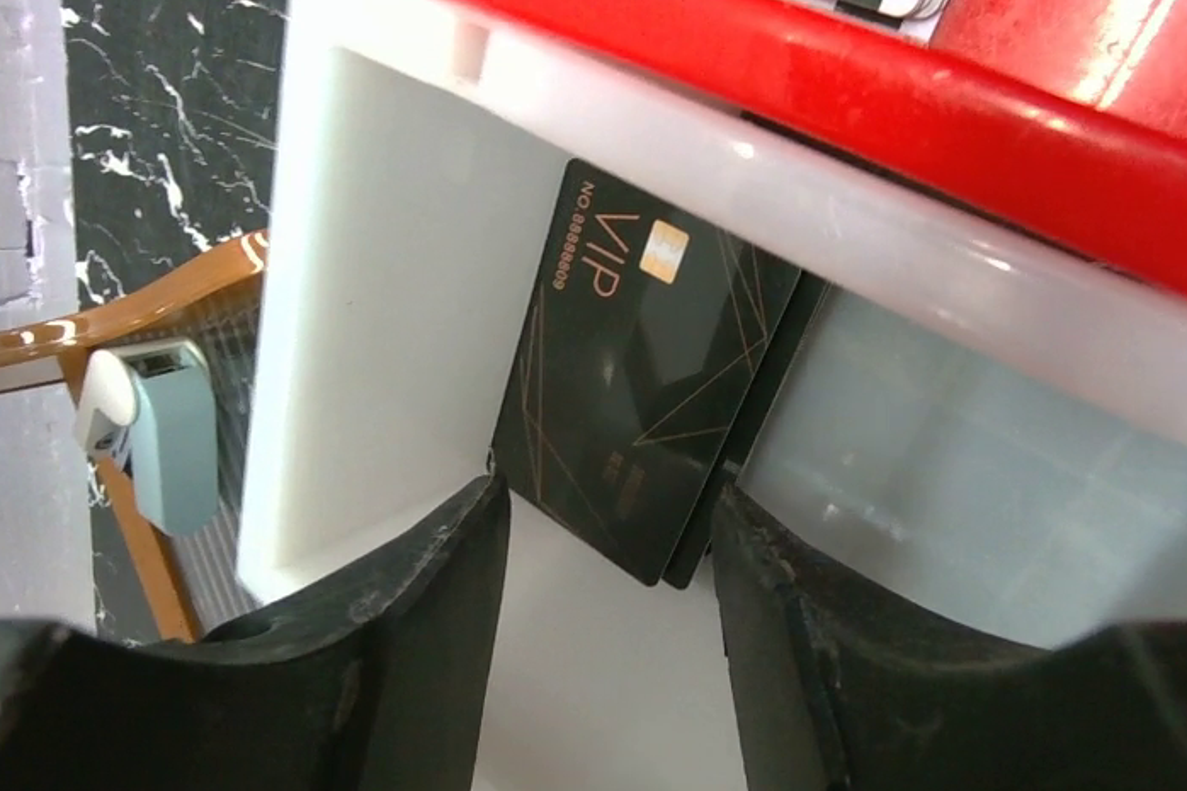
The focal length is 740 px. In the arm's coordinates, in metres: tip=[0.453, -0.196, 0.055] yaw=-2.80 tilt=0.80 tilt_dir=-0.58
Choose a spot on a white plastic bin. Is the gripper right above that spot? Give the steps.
White plastic bin: pixel (1084, 444)
Spot straight below the gripper: (660, 465)
Offset right in the picture ≈ 0.081 m
Offset up in the picture ≈ 0.016 m
Picture right, in the arm's axes = (cos(yaw), sin(yaw)) = (cos(-2.80), sin(-2.80)) = (-0.942, -0.335)
Picture up, in the arm's axes = (-sin(yaw), cos(yaw)) = (0.335, -0.942)
Move = offset right × picture right + offset up × picture up = 0.081 × (-0.942, -0.335) + 0.016 × (0.335, -0.942) = (-0.071, -0.042) m
Target = tip + move = (0.453, -0.196) + (-0.071, -0.042) = (0.382, -0.238) m
Distance to move = √((-0.071)² + (-0.042)²) = 0.082 m
Lined up (within 0.02 m)? 0.082 ≥ 0.02, so no
